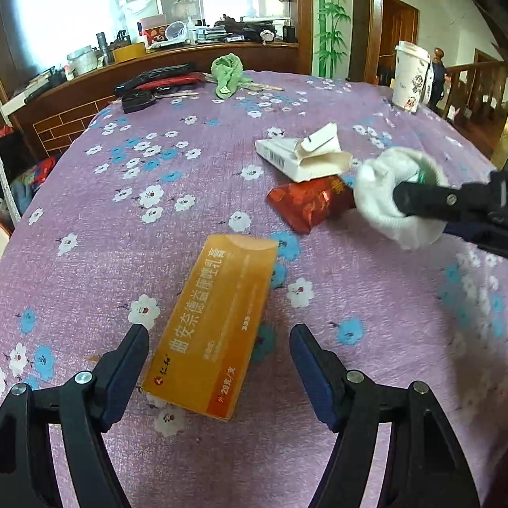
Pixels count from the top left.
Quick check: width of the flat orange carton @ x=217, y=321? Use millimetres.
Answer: roughly 46 millimetres
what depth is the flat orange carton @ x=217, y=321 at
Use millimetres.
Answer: 122 millimetres or so.
